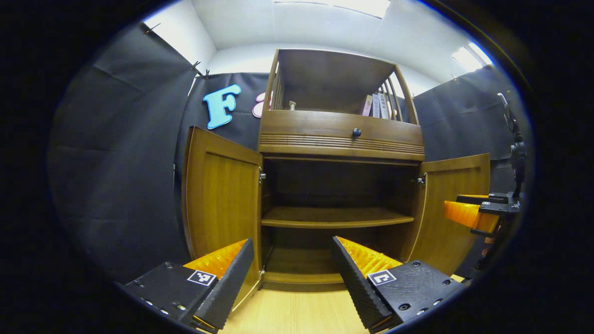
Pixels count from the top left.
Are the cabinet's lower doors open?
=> Yes, both lower doors are swung open.
Guess how far the surface at column 299, row 132 is from the lens. Answer in cm.
=> 41.7 centimeters
Which is at less depth: the surface at column 337, row 213 or the knobbed drawer at column 357, row 133?
=> the knobbed drawer at column 357, row 133
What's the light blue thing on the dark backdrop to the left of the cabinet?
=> It's a decorative letter F.
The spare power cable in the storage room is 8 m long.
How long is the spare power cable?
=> 8 m
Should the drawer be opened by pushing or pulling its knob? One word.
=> Pulling
